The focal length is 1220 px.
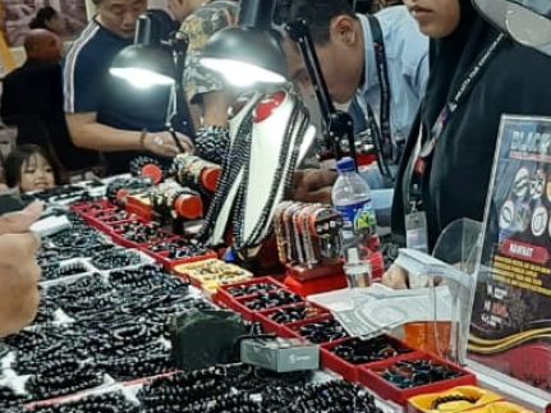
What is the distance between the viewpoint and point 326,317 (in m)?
2.77

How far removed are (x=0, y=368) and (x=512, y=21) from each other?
1525 mm

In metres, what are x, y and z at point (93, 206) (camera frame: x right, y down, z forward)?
(-0.81, 0.00, 5.48)

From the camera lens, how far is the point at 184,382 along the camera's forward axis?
2515 mm

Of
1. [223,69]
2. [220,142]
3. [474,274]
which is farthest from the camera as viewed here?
[220,142]

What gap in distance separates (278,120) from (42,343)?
3.74ft

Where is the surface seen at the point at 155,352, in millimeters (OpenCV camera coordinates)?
(-282, 343, 2863)

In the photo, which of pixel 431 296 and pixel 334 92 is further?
pixel 334 92

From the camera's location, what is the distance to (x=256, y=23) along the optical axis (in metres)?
3.72

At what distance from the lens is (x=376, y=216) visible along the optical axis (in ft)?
11.4

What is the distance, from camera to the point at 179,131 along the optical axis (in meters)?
6.09

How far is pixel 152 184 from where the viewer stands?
542 centimetres

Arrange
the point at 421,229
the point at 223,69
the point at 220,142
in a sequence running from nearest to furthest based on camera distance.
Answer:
the point at 421,229 < the point at 223,69 < the point at 220,142

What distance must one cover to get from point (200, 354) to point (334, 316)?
0.34 m

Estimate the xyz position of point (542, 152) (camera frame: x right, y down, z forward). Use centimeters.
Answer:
(47, -9, 212)

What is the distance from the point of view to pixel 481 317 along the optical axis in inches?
87.7

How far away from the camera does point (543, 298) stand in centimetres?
203

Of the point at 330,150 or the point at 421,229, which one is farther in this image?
the point at 330,150

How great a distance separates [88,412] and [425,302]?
708 millimetres

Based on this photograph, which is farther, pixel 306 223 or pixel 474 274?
pixel 306 223

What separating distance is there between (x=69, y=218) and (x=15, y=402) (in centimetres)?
273

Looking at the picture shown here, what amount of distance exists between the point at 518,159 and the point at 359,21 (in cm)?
193

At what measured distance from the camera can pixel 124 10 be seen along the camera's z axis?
620 centimetres
